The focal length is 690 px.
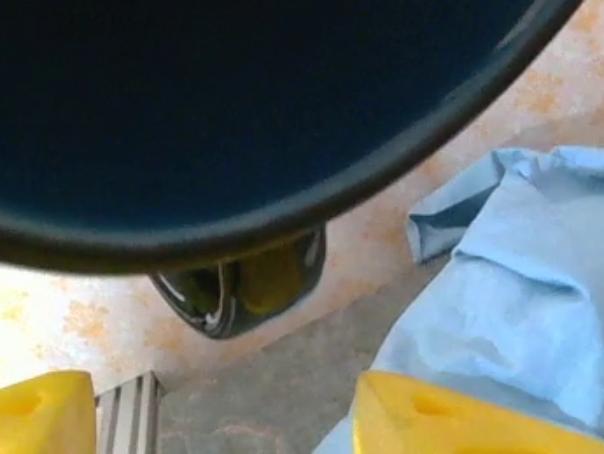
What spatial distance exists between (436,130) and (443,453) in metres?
0.03

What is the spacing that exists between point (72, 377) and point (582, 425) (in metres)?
0.43

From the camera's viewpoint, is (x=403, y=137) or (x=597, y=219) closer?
(x=403, y=137)

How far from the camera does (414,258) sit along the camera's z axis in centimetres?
82.1

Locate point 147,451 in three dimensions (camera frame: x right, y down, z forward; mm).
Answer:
(-156, 223, 700)

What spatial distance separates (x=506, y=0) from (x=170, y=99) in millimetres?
36

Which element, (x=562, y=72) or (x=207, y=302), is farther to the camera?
(x=562, y=72)

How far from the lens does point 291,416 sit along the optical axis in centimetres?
65.5

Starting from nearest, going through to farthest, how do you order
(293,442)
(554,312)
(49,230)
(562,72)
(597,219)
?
1. (49,230)
2. (554,312)
3. (597,219)
4. (293,442)
5. (562,72)

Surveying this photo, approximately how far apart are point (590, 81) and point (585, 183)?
0.22m

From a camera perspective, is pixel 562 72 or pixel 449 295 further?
pixel 562 72

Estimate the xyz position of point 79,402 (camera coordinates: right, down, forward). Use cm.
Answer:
(-2.7, 2.1, 8.4)

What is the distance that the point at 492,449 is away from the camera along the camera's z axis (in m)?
0.07

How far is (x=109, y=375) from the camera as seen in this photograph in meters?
0.82

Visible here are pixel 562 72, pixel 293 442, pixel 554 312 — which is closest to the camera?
pixel 554 312

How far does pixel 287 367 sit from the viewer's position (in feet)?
2.36

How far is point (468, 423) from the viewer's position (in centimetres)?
7.9

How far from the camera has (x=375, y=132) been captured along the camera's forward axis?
6.4 cm

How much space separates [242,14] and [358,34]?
0.054 feet

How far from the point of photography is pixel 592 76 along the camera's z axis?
771 millimetres

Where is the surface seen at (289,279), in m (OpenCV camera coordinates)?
(-0.002, 0.006, 0.078)

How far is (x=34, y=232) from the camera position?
4.2 centimetres

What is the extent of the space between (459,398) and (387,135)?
1.49 inches
